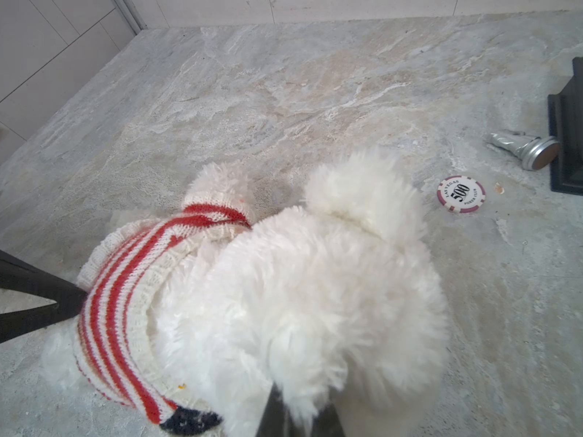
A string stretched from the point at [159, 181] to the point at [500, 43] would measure 488 millimetres.
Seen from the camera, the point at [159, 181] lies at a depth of 348 millimetres.
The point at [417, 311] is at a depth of 83 millimetres.
